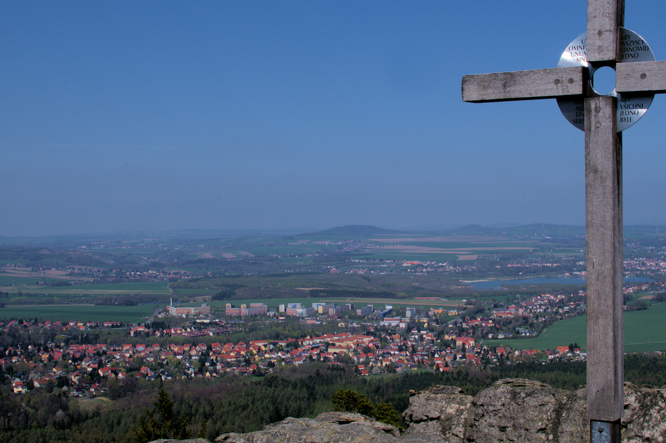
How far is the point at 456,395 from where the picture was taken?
8.82 m

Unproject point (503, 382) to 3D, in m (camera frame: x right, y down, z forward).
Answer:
(2.40, 2.26, 8.28)

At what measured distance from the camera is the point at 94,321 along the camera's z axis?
8134cm

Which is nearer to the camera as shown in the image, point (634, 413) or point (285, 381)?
point (634, 413)

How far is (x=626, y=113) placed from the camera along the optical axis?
3993 mm

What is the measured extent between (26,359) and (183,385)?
2307 centimetres

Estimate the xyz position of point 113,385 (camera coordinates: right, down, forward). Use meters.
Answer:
(-17.03, 12.76, 47.36)

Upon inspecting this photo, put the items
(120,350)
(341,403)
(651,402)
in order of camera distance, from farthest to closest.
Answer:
(120,350) > (341,403) > (651,402)

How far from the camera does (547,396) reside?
24.8 ft

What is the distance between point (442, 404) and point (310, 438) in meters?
2.38

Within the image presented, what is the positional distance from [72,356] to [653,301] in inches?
2407

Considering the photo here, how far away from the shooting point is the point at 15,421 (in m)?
39.7

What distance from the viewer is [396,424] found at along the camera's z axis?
19.5m

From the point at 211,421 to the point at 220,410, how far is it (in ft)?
8.06

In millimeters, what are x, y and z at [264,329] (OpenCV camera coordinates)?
(-8501, 13556, 75351)

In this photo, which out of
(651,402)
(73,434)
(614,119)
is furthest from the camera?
(73,434)

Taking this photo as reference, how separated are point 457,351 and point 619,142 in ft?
170

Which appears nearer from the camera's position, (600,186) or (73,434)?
(600,186)

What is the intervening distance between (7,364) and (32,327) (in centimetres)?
1935

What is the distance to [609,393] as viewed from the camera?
3981 mm

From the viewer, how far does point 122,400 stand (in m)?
42.9

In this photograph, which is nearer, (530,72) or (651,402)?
(530,72)

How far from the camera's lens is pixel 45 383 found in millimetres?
50484
